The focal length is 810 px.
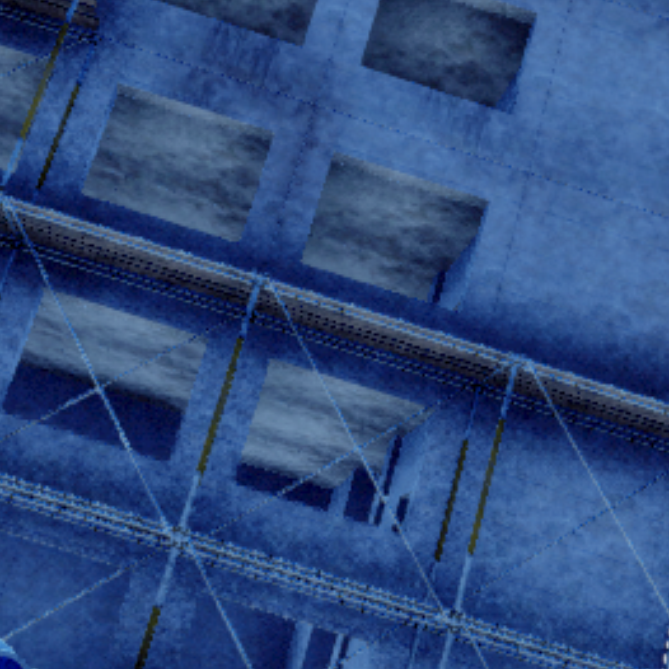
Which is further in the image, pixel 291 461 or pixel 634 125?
pixel 291 461

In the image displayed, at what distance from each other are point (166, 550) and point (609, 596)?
726cm

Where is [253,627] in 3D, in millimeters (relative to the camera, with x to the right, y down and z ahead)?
(-2474, 8866, 23374)

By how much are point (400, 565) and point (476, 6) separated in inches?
424

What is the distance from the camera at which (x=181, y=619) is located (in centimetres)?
1198

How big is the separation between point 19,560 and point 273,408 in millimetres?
7636

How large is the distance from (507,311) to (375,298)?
2329mm

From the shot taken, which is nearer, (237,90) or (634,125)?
(237,90)

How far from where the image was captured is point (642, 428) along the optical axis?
46.1 feet

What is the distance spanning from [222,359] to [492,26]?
30.7 feet

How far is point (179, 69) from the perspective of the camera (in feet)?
49.5

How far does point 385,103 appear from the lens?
15.7m

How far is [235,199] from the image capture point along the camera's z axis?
60.8ft

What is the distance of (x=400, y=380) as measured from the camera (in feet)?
45.8

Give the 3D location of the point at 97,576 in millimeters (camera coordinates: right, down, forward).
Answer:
(-5974, 6112, 19294)

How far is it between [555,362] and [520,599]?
4105 millimetres

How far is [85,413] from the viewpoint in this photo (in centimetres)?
2059

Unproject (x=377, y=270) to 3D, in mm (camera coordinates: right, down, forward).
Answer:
(916, -1357, 19980)

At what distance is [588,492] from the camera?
13956 mm

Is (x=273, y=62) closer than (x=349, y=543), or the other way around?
(x=349, y=543)

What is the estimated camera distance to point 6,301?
43.0ft

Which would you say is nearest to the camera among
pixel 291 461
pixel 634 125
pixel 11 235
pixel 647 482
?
pixel 11 235

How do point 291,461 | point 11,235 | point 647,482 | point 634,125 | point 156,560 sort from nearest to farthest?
point 156,560 < point 11,235 < point 647,482 < point 634,125 < point 291,461
